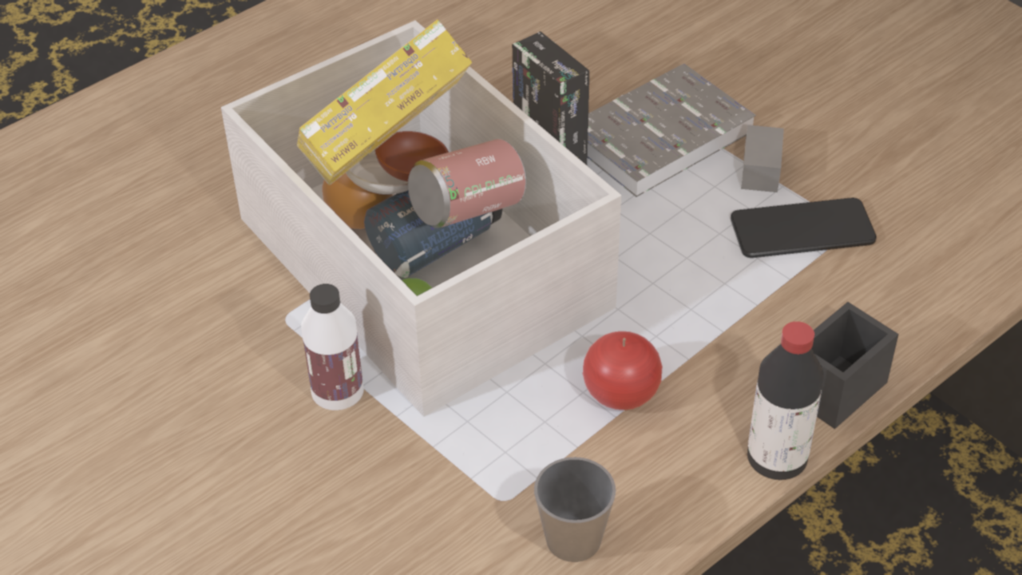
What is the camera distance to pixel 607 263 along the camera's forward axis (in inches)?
68.80

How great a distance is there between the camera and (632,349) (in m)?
1.666

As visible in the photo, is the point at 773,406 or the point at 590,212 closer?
the point at 773,406

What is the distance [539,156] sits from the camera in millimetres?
1782

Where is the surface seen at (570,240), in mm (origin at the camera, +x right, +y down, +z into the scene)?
(62, -48, 1681)

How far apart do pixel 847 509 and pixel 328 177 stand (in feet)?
3.950

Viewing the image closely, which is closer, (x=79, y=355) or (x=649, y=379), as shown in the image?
(x=649, y=379)

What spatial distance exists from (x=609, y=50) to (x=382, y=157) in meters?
0.455

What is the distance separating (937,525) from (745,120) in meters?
0.891

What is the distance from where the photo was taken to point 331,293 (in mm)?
1627

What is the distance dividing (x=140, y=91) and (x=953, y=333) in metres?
1.054

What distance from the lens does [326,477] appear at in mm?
1652

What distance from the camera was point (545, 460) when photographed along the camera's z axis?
1663mm

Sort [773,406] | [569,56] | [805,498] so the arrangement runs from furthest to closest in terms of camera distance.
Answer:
[805,498] → [569,56] → [773,406]

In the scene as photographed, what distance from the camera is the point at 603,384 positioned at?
5.455 ft

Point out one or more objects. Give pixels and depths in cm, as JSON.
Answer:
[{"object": "bottle", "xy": [331, 350], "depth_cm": 164.6}]

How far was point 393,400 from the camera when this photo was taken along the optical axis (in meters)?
1.721

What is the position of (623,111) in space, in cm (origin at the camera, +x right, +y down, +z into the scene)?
(13.9, -21.7, 200.7)
